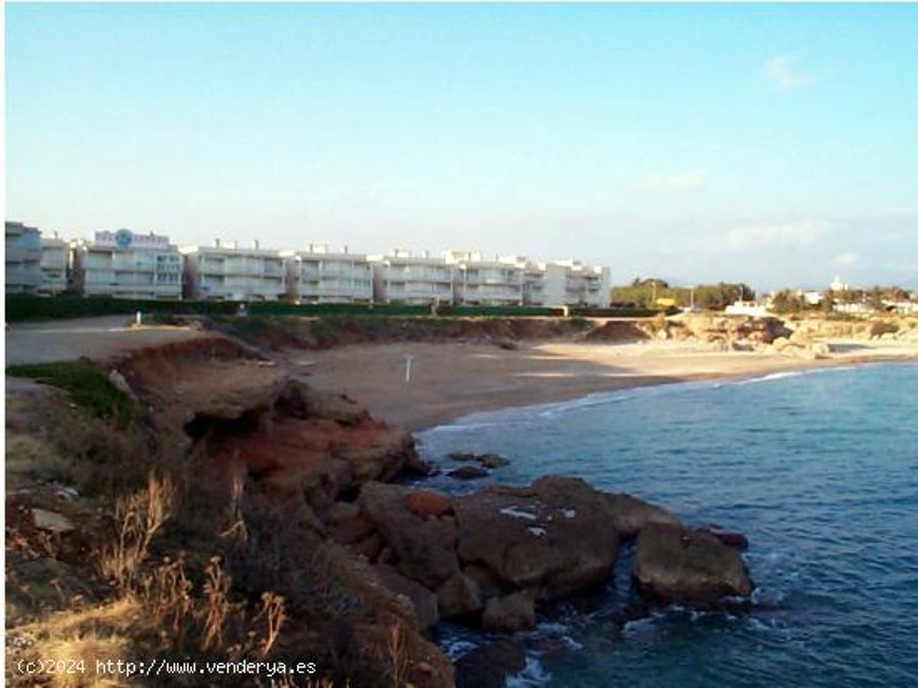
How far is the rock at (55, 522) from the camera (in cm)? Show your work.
Endpoints: (31, 515), (75, 528)
True span ~ 41.6 cm
Span in pixels = sqrt((75 - 31)**2 + (528 - 515)**2) = 46 px
Focal length ~ 780 px
Depth = focal length * true span / span in pixels = 780 * 41.6 / 46 = 705.4 cm
